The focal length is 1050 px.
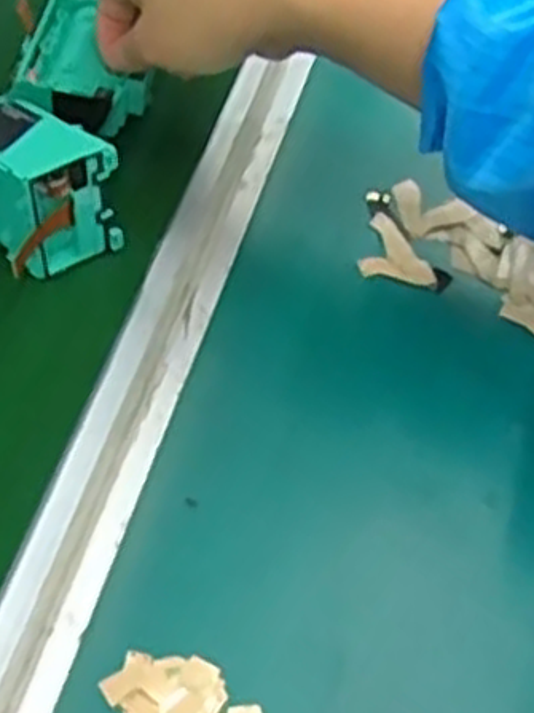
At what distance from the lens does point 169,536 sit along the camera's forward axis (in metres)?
0.441

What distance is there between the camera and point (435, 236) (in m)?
0.535

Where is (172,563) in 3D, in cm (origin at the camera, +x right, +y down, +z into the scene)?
(-3.9, 8.5, 43.3)

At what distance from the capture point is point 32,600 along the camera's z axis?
0.420 meters

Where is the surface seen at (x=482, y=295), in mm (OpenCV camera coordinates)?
(105, -30, 519)

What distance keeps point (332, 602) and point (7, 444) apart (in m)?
0.160

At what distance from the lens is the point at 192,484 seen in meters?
0.455

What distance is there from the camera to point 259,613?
1.397 feet

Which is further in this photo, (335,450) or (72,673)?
(335,450)

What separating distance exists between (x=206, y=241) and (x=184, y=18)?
0.117 meters

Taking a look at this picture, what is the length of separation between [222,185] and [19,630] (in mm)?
250

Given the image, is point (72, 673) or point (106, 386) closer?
point (72, 673)

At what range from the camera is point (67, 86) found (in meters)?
0.527

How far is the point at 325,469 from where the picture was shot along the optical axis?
464 mm

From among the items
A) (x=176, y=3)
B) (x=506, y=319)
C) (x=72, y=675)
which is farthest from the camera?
(x=506, y=319)

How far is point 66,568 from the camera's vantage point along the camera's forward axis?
429 mm

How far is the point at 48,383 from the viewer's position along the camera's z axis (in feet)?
1.611

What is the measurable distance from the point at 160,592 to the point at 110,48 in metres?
0.276

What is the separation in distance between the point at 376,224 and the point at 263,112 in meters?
0.095

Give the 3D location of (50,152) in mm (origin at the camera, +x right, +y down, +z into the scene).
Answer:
(-95, -89, 455)

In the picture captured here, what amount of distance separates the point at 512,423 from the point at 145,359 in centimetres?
17.1

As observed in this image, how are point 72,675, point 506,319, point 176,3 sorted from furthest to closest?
point 506,319, point 176,3, point 72,675
